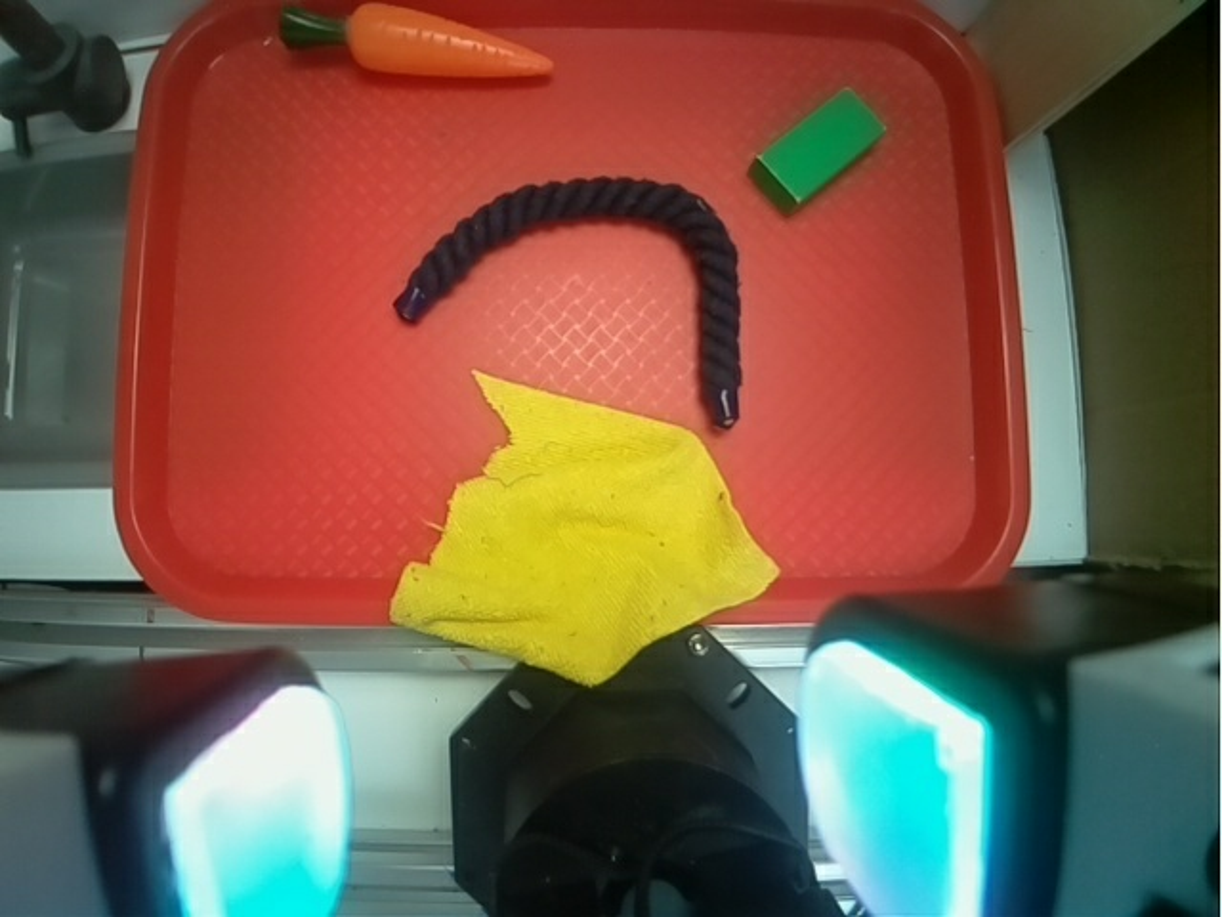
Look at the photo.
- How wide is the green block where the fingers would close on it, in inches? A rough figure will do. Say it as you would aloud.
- One inch.
